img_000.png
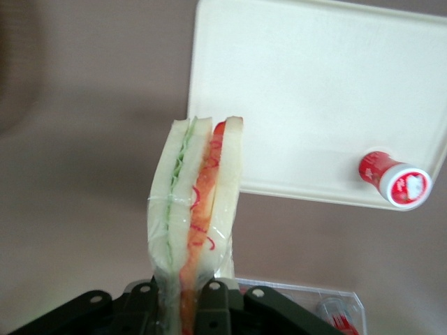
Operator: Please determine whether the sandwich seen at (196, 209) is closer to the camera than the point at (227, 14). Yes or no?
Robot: Yes
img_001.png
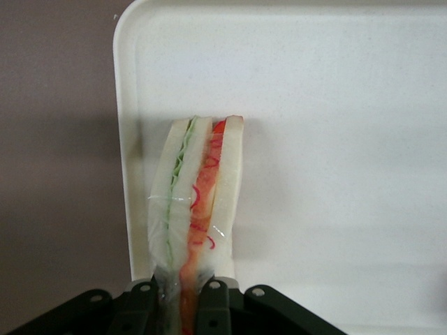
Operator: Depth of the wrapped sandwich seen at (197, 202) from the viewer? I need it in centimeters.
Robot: 13.1 cm
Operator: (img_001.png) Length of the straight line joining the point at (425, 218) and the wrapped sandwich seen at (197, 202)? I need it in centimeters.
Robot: 18.2 cm
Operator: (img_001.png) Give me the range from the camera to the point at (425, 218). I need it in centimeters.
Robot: 20.4 cm
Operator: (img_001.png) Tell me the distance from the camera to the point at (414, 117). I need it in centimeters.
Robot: 18.7 cm
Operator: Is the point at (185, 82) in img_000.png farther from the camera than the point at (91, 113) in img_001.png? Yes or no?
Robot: Yes
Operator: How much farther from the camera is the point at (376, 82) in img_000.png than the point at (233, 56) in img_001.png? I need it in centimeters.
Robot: 18.5 cm
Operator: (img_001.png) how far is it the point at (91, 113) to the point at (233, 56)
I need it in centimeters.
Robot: 11.1 cm
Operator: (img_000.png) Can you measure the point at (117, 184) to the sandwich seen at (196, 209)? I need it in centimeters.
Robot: 33.0 cm
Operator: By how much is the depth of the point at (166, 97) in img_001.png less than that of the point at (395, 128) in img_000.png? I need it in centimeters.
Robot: 19.9 cm
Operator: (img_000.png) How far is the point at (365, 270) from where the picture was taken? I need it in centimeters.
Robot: 48.1 cm
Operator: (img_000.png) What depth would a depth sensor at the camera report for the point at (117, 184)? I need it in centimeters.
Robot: 42.4 cm
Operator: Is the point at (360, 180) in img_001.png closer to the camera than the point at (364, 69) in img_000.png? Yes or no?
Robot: Yes
